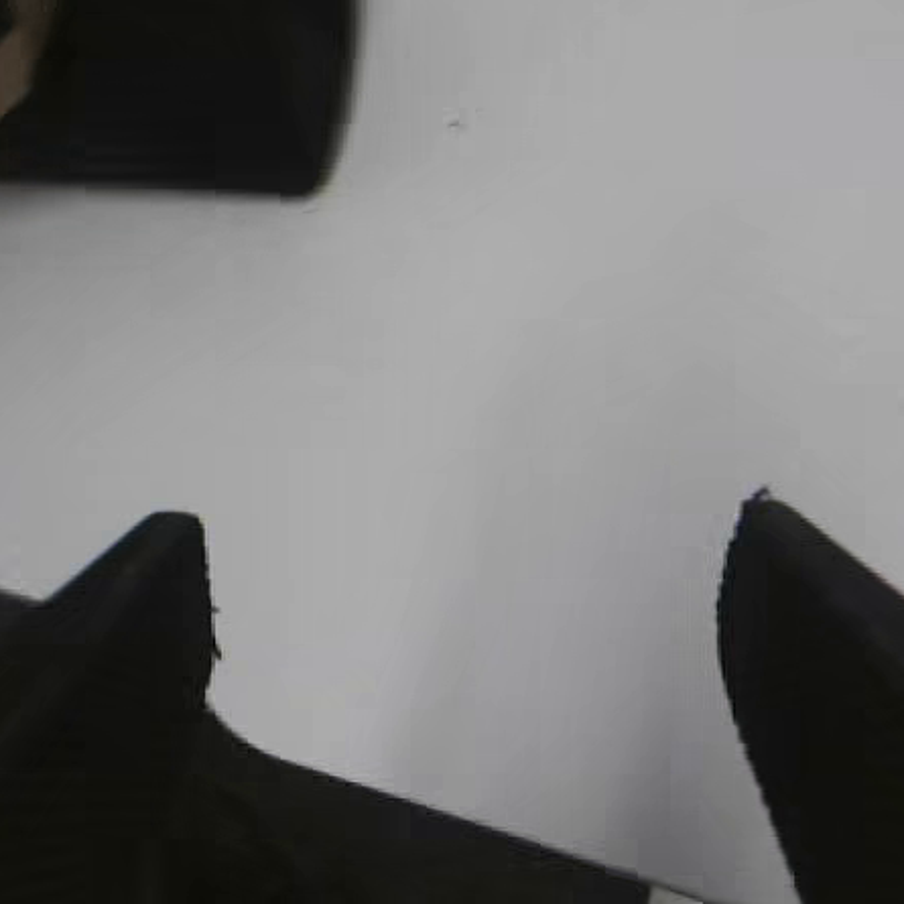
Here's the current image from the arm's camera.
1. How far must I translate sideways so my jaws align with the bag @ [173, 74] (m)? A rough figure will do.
Left: 0.10 meters
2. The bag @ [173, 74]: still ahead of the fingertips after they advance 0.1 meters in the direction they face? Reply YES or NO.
YES
